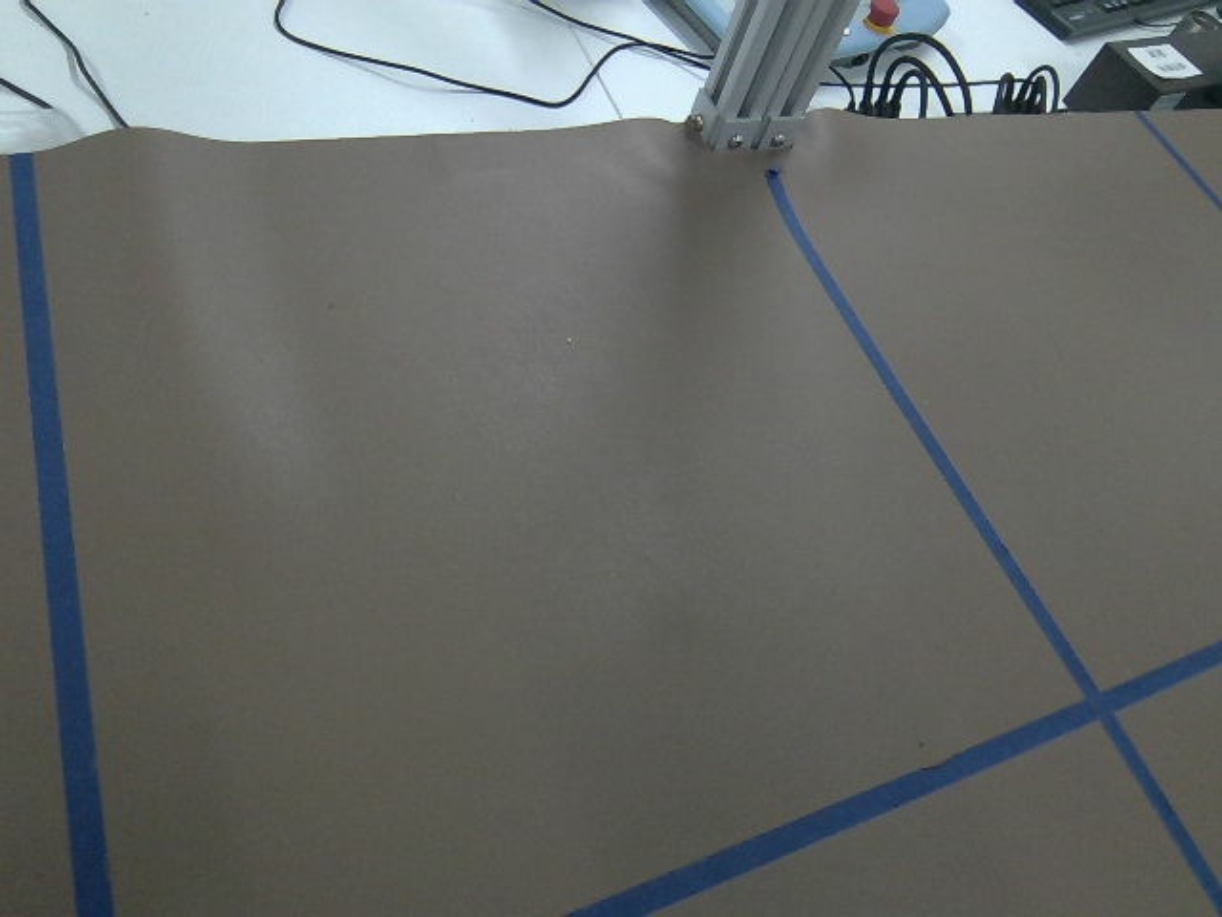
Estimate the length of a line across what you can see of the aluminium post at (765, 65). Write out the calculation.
True span ~ 6.6 cm
Edge pixels: (720, 44), (816, 89)
Span in pixels = sqrt((816 - 720)**2 + (89 - 44)**2) = 106 px
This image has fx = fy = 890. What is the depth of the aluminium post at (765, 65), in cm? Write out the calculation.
Depth = focal length * true span / span in pixels = 890 * 6.6 / 106 = 55.4 cm
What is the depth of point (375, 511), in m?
0.367
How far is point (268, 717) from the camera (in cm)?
31.4
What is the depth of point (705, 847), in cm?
32.8
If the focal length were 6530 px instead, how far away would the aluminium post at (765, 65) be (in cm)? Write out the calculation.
Depth = focal length * true span / span in pixels = 6530 * 6.6 / 106 = 406.6 cm
